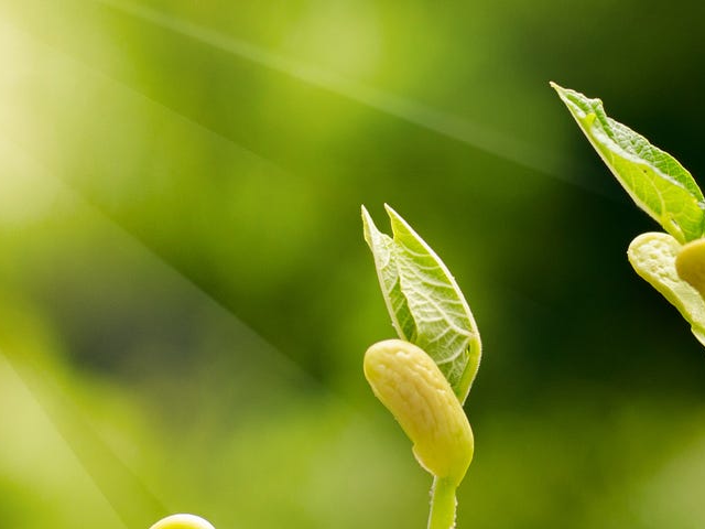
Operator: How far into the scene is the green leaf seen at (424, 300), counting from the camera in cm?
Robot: 15.3 centimetres
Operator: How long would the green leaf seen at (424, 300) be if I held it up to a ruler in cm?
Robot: 2.2 centimetres
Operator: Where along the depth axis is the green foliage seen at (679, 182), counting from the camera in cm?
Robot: 14.9 centimetres
